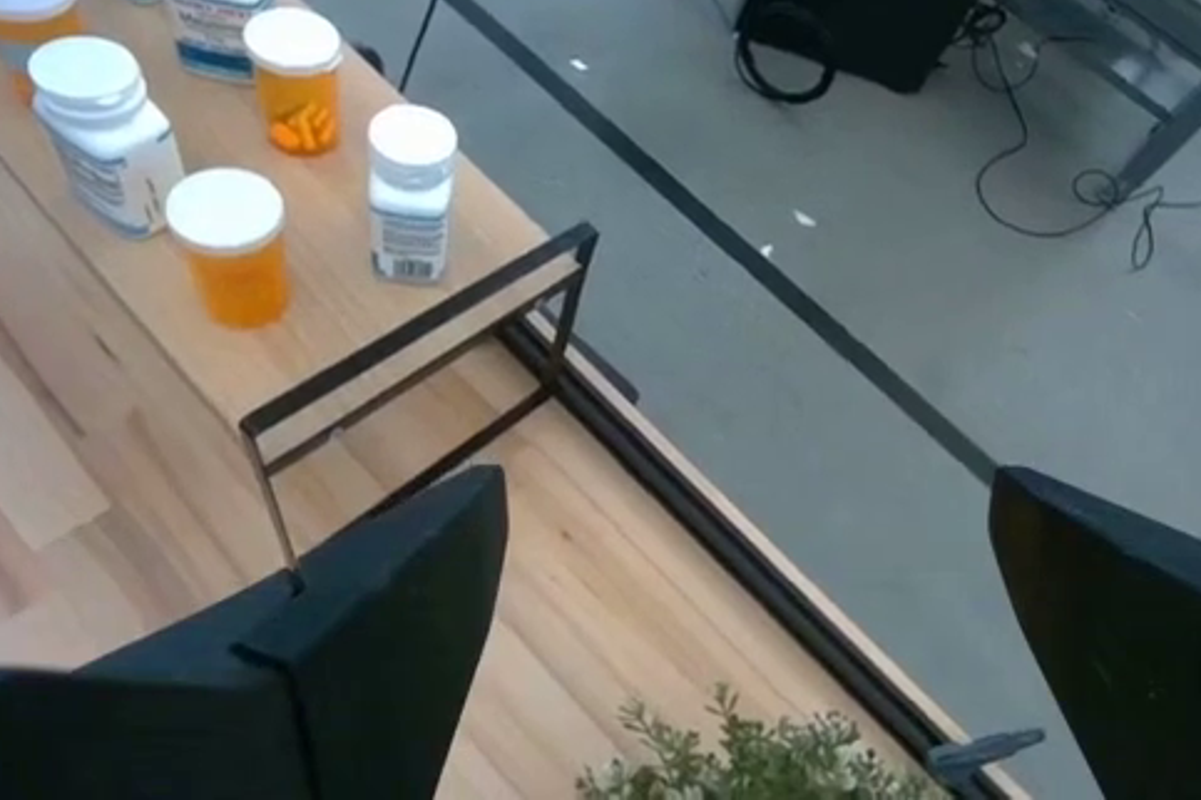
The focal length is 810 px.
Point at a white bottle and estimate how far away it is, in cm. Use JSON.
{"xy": [105, 125], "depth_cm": 34.7}
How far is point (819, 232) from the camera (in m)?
2.047
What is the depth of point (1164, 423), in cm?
203.4
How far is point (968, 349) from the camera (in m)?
1.971
